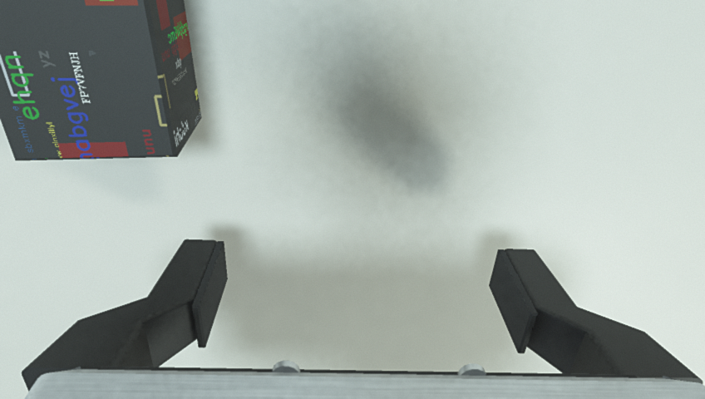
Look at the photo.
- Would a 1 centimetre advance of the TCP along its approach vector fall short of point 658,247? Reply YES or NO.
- YES
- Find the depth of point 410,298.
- 17.7 centimetres
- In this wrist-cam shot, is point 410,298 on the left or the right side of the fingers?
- right
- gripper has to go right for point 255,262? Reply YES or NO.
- NO
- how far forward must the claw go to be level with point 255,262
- 2.0 centimetres
